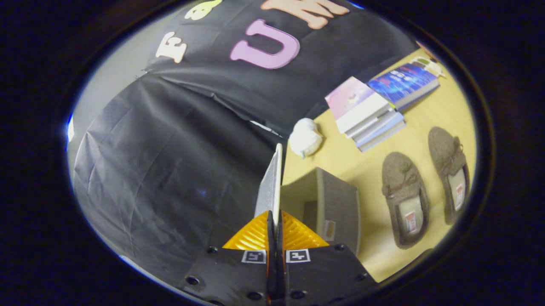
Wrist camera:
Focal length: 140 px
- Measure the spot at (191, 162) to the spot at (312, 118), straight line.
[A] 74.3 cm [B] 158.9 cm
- [A]
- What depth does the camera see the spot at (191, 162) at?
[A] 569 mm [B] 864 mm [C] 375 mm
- [A]
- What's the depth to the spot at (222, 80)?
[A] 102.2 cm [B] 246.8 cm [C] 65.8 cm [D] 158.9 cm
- [C]
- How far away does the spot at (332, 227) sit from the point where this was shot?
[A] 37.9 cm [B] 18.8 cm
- [B]
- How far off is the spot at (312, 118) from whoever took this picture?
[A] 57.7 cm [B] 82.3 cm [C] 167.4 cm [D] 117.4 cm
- [B]
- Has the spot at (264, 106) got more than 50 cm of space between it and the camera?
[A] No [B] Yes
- [B]
